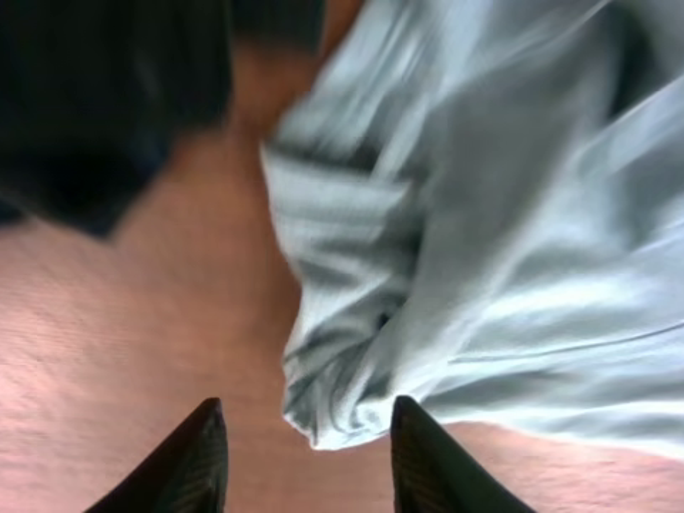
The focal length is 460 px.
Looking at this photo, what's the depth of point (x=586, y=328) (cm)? 17.4 centimetres
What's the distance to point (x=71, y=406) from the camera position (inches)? 7.2 inches
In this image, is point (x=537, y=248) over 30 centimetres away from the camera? no
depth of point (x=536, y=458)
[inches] 7.9 inches
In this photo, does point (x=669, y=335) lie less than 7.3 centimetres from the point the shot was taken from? no
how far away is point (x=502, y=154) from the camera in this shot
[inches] 6.0 inches
